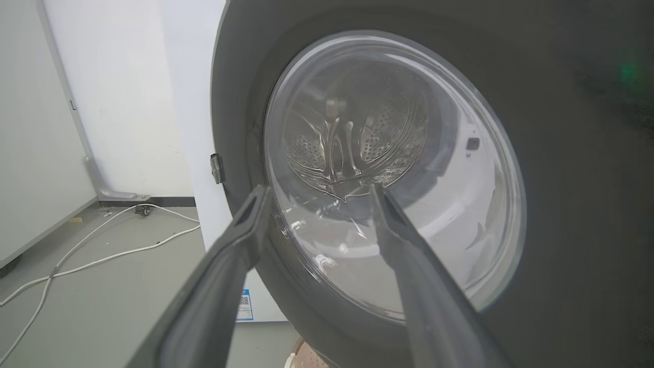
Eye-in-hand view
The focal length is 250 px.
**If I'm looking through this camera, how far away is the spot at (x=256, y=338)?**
It's 599 millimeters away.

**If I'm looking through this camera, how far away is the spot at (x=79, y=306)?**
It's 662 millimeters away.

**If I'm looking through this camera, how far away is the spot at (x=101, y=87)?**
It's 878 millimeters away.

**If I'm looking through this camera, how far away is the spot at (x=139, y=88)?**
It's 890 millimeters away.

